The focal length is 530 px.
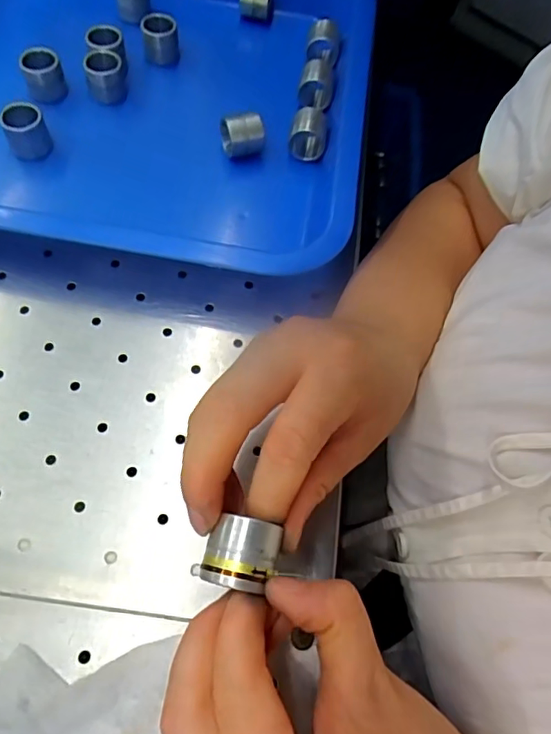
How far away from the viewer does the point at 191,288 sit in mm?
312

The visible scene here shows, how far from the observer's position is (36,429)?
0.872 feet

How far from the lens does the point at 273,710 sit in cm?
15.2

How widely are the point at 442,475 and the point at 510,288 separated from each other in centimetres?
8.8

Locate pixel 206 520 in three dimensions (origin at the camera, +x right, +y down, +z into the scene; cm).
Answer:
(-2.4, 5.3, 18.2)

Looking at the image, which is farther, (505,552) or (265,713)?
(505,552)

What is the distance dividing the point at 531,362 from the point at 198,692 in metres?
0.169

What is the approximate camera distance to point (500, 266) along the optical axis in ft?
0.815

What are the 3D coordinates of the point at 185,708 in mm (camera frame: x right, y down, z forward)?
(-27, 101, 157)

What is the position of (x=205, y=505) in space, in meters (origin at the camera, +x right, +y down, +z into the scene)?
(-0.024, 0.047, 0.179)

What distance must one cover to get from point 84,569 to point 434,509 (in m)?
0.159

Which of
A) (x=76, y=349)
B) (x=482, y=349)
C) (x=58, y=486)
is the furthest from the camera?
(x=76, y=349)

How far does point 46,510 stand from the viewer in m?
0.250

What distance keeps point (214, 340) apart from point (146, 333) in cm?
3.8

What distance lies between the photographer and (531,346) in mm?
215

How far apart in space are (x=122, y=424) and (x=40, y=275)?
0.355ft

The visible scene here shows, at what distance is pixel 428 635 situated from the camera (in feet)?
0.746

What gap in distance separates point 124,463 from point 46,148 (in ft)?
0.703

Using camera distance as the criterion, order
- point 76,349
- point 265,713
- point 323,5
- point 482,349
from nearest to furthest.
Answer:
1. point 265,713
2. point 482,349
3. point 76,349
4. point 323,5

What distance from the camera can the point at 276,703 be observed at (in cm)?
15.4

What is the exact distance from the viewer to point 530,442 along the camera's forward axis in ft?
0.674

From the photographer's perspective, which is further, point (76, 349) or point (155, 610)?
point (76, 349)

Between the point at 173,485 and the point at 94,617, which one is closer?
the point at 94,617
